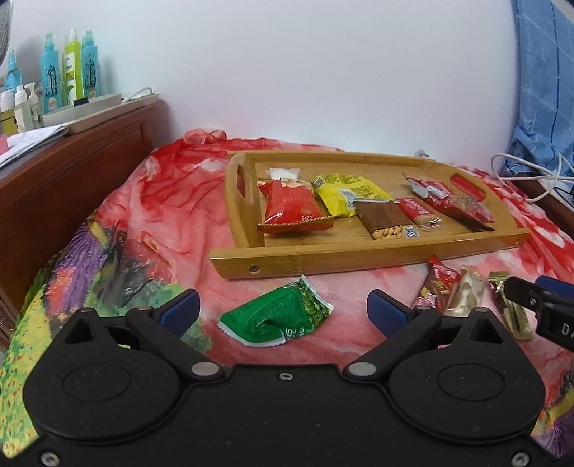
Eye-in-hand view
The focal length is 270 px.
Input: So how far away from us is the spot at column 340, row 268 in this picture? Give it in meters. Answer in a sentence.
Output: I'd estimate 0.210 m.
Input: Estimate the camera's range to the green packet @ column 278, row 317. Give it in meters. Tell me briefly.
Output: 0.155 m, roughly.
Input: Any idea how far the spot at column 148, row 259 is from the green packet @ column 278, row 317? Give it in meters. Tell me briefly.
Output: approx 0.138 m
